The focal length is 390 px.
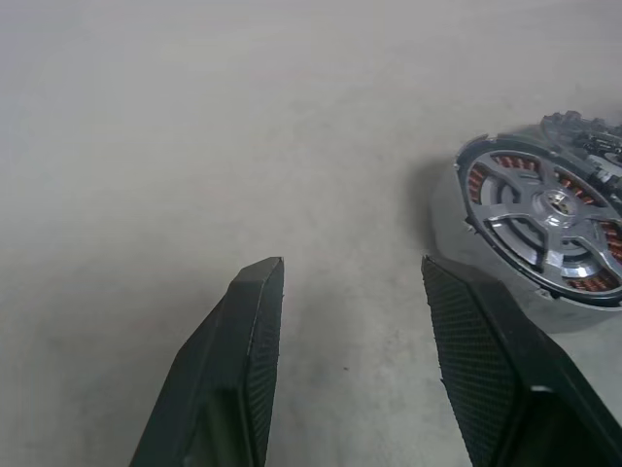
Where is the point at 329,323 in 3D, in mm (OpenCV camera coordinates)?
(7, 32, 138)

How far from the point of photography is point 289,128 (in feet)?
0.653

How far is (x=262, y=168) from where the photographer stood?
17.8 centimetres

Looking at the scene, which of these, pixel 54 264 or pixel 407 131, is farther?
pixel 407 131

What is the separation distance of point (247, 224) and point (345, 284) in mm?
47

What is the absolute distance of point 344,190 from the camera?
0.593ft

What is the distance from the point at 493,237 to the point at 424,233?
0.122 feet

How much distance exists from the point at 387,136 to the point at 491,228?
87mm

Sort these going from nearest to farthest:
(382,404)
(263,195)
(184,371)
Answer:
(184,371) → (382,404) → (263,195)

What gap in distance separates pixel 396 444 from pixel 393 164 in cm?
13.1

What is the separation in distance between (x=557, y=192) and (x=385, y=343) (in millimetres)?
103

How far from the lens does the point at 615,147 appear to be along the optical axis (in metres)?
0.198

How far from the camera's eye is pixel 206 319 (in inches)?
2.81

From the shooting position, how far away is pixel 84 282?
127mm

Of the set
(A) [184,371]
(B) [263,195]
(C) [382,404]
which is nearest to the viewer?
(A) [184,371]

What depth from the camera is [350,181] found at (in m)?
0.185

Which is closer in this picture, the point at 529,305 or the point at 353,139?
the point at 529,305

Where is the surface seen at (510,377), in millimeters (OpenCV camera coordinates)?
(32, 23, 60)

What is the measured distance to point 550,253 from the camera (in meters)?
0.143

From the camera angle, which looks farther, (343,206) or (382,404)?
(343,206)

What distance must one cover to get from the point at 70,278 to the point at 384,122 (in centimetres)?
17.2

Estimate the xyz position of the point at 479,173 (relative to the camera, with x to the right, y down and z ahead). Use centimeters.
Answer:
(7.3, -2.6, 16.5)

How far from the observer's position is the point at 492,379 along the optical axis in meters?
0.065
